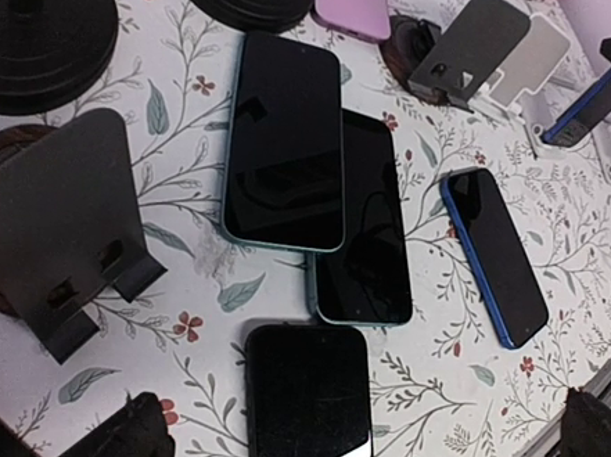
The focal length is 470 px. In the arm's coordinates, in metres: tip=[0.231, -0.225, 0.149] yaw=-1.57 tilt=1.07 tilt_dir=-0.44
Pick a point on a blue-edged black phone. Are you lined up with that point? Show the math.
Blue-edged black phone: pixel (470, 193)
Spot straight below the gripper: (179, 405)
Gap right in the picture: about 0.207 m
Gap up in the picture: about 0.168 m
Picture right, in the arm's axes = (cos(yaw), sin(yaw)) = (cos(-1.57), sin(-1.57)) = (0.001, -1.000)
Picture up, in the arm's axes = (-sin(yaw), cos(yaw)) = (1.000, 0.001)
Move = gap right * picture right + gap up * picture up = 0.207 * (0.001, -1.000) + 0.168 * (1.000, 0.001) = (0.168, -0.207) m
Goal = tip + move = (0.231, -0.225) + (0.168, -0.207) = (0.399, -0.432) m
Length of the move = sqrt(0.168^2 + (-0.207)^2) = 0.267 m
Lined up (within 0.02 m)? 0.267 >= 0.02, so no
